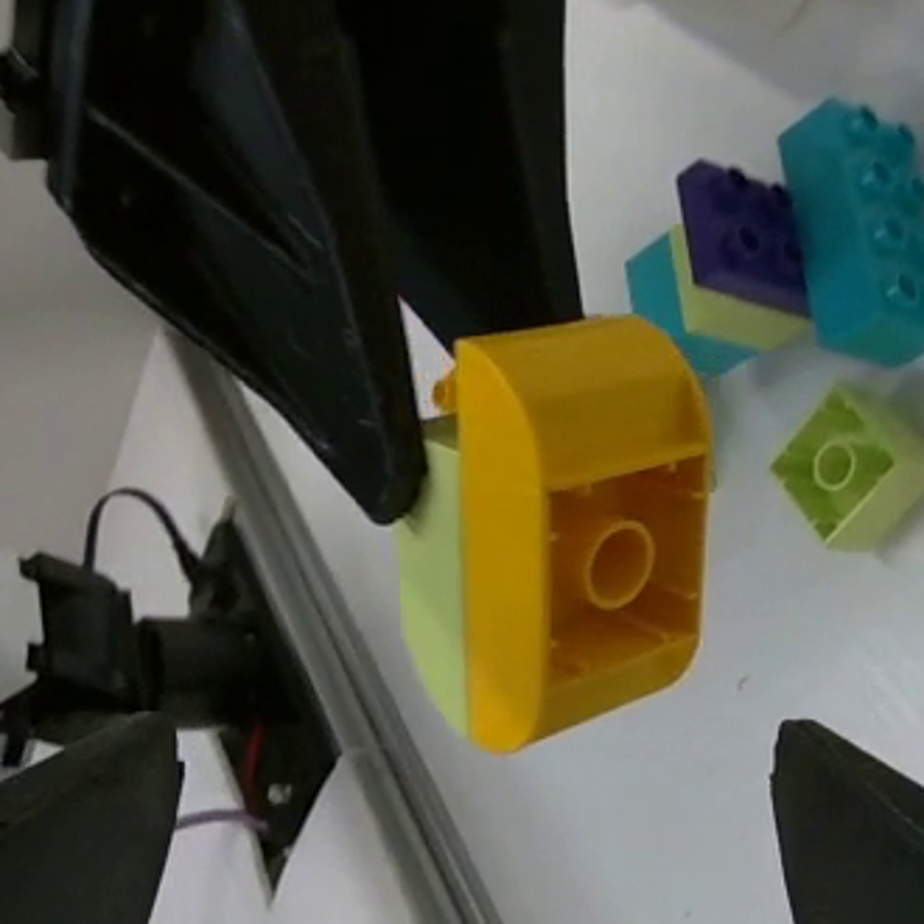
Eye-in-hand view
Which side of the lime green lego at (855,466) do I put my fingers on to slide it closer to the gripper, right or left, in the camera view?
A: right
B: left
A
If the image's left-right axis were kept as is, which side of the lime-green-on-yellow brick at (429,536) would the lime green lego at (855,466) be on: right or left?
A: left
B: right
B
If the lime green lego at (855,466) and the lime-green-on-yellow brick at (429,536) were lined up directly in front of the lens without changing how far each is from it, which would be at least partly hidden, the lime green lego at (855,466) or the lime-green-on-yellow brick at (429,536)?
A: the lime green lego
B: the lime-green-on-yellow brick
A
